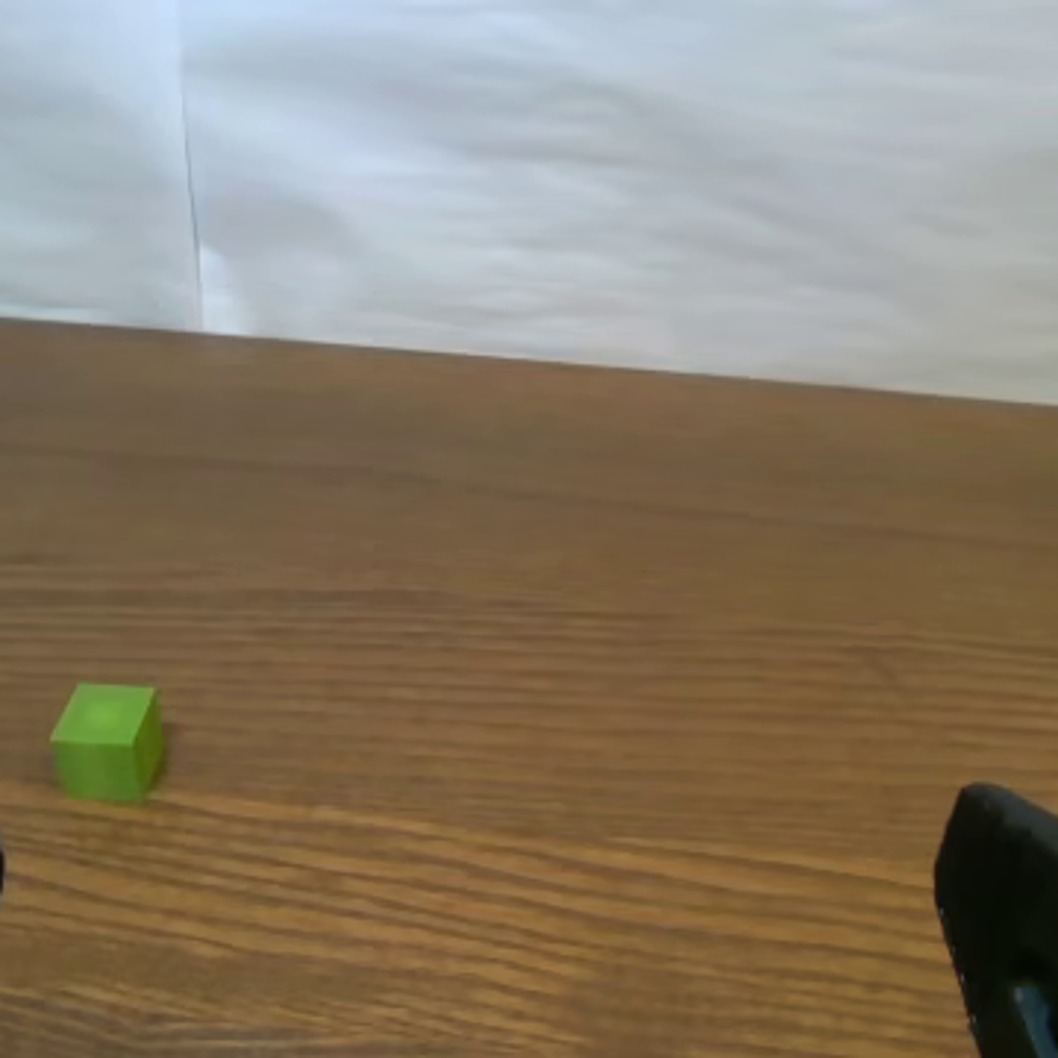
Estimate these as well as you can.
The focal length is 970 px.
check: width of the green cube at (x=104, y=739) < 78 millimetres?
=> yes
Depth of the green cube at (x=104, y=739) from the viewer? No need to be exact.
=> about 30 centimetres
